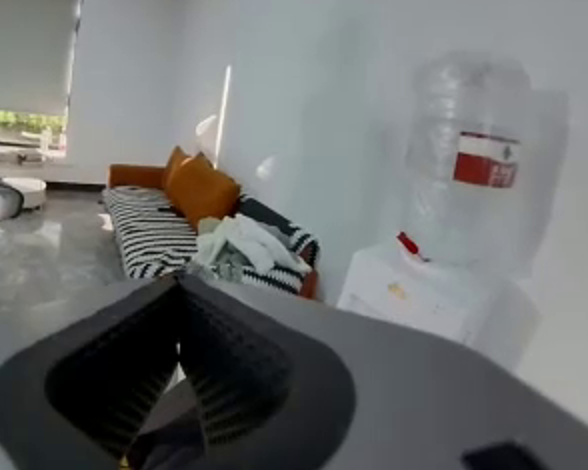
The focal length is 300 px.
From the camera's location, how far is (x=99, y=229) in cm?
208.7

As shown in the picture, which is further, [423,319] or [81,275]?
[81,275]

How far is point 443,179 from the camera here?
2.156 ft

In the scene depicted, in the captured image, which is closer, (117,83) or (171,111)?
(117,83)

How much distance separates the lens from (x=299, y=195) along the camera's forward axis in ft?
4.633

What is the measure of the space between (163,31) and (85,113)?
119.8 cm

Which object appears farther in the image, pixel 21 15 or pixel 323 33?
pixel 21 15

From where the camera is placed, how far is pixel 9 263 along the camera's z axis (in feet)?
4.303

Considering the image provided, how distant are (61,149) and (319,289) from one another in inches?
110.98

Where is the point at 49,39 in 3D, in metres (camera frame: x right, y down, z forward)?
(-2.290, -1.791, 1.800)

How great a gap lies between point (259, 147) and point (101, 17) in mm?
2242

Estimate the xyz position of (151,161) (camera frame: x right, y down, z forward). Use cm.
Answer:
(-145.3, -71.4, 282.8)

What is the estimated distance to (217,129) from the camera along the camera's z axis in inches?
77.01

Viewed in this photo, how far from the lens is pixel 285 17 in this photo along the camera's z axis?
131.4 cm

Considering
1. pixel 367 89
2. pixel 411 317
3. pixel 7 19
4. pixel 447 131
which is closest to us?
pixel 447 131

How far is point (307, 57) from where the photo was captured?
1.263 meters

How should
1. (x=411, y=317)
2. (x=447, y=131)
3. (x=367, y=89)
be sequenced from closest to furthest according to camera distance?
(x=447, y=131) → (x=411, y=317) → (x=367, y=89)

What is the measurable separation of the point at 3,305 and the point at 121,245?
0.674 metres

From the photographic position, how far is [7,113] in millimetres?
1875

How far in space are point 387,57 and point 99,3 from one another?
2791 millimetres

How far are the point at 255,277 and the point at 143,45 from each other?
2616 mm

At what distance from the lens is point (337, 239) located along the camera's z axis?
1.269 m

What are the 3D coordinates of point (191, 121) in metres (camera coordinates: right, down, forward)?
(-0.818, -0.918, 2.268)
